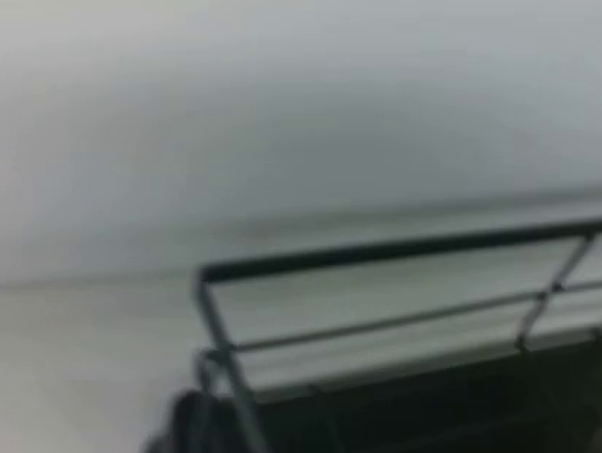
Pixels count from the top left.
Let me know the depth of the surface at (27, 2). No need to be exact.
33cm from the camera.
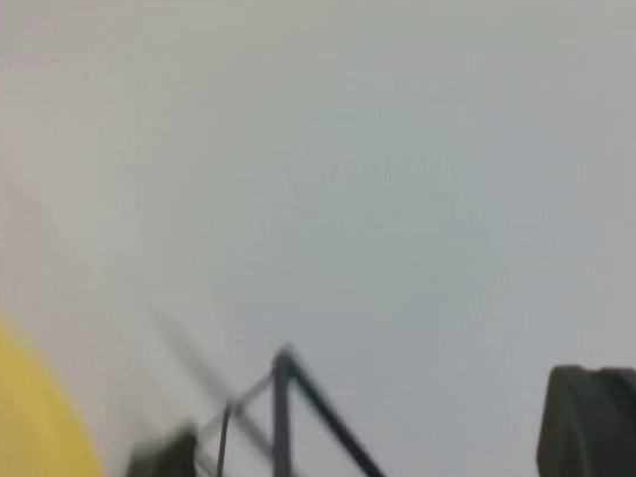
Let me know the depth of the surface at (46, 139). No need to be exact.
56cm from the camera.
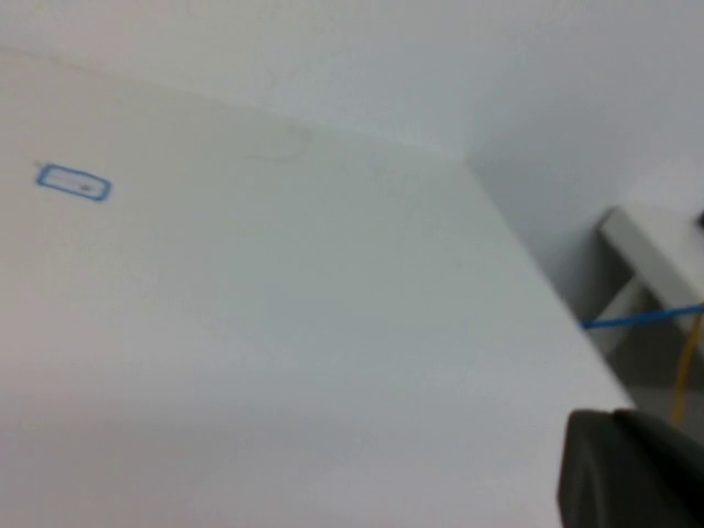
Let me know the depth of the surface at (259, 350). No need to be exact.
33cm from the camera.
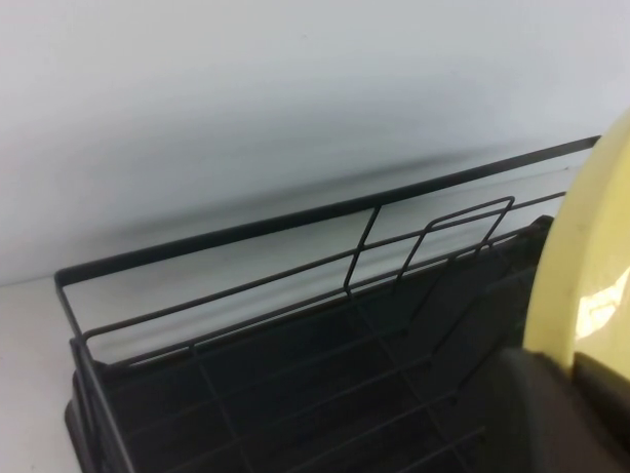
Let me know the depth of the surface at (70, 423). No need to be exact.
38cm from the camera.
